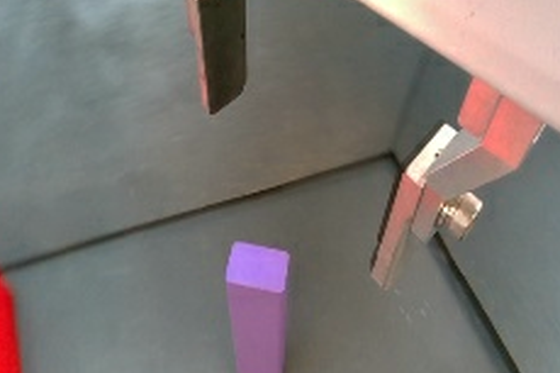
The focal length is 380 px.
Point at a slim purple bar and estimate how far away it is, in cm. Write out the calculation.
Position in the image: (259, 315)
Opposite edges: (230, 314), (286, 316)
Size in the image = sqrt((286 - 230)**2 + (316 - 314)**2) = 56 px
True size ~ 3.3 cm
Depth = focal length * true size / size in the image = 380 * 3.3 / 56 = 22.4 cm
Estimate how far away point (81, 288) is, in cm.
32.1
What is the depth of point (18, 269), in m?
0.33
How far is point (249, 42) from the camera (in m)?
0.34
